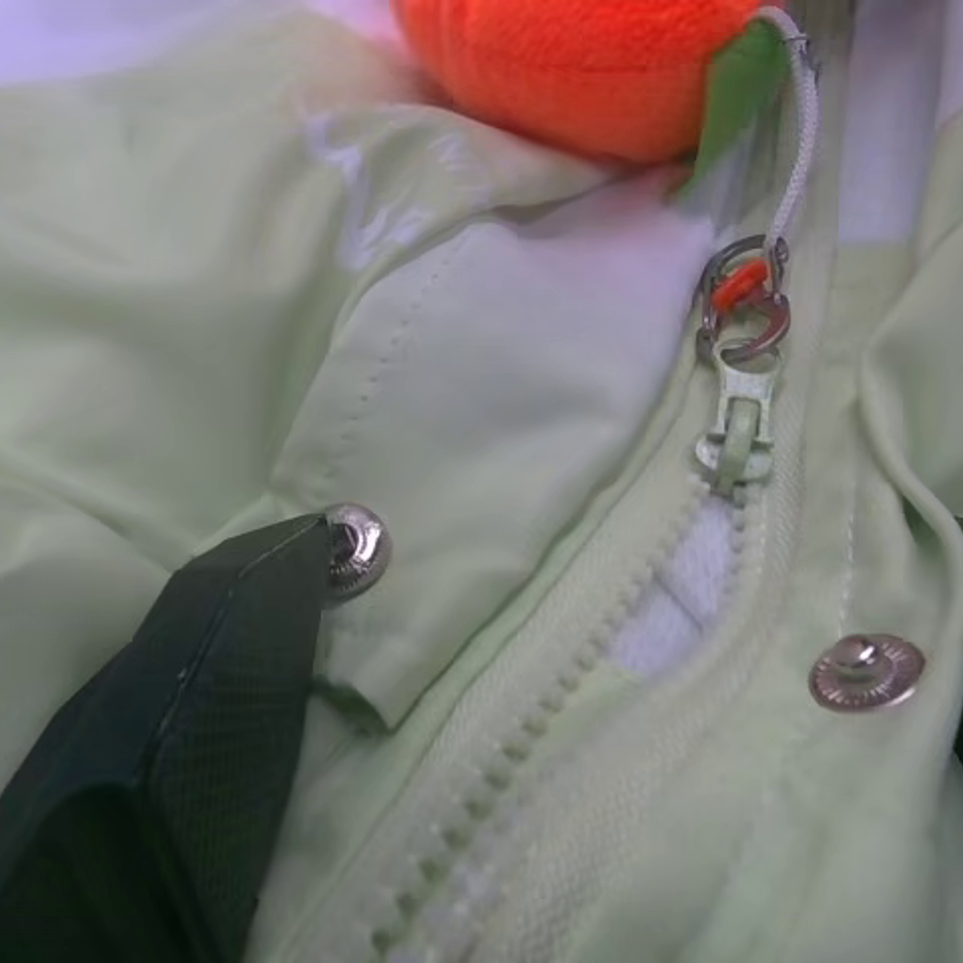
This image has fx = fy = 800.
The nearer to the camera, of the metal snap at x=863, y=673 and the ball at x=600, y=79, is the metal snap.
